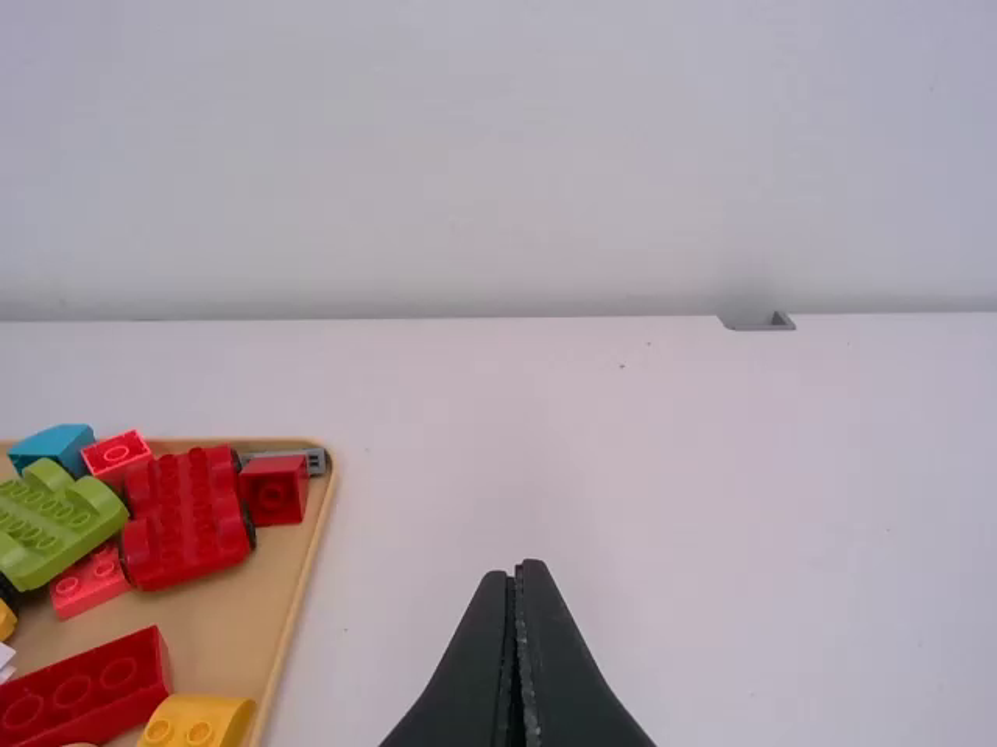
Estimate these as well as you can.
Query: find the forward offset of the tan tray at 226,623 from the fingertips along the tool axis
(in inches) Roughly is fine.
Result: 6 inches
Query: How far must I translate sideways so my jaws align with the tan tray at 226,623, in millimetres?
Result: Left 140 millimetres
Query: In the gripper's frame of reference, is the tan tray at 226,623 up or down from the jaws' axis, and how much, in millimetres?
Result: Down 165 millimetres
